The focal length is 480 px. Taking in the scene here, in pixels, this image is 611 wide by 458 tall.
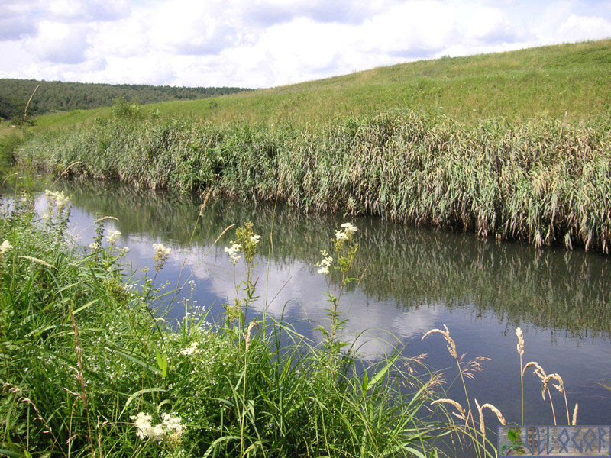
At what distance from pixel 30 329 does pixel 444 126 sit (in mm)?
9647

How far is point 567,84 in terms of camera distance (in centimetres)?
1980

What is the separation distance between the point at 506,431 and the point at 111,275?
312cm

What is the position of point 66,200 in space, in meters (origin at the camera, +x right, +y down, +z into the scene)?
(-2.31, -0.28, 4.63)

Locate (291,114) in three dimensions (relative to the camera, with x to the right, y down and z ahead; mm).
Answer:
(-673, -5476, 22906)

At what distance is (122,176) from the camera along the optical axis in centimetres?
1659

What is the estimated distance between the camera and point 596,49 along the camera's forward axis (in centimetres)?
2634

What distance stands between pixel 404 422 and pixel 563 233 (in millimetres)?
7354

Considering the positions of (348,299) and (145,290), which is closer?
(145,290)

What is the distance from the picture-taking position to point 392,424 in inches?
114

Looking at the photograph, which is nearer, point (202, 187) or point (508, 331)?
point (508, 331)

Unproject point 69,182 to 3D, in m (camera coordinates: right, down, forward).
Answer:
(-8.97, -1.79, 18.30)

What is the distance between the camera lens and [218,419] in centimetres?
242

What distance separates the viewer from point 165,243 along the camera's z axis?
30.2 ft

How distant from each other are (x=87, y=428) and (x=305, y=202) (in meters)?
9.60

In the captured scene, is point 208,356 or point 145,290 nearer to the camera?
point 208,356

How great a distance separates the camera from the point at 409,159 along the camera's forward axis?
10.4 metres

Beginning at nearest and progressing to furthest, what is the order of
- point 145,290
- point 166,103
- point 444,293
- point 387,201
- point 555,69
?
point 145,290 < point 444,293 < point 387,201 < point 555,69 < point 166,103

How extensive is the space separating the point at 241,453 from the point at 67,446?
2.91 feet

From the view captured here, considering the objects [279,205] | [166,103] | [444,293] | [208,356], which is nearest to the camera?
[208,356]

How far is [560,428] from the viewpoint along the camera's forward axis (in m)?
1.85

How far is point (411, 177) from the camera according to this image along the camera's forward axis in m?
10.2

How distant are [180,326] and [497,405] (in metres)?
2.68
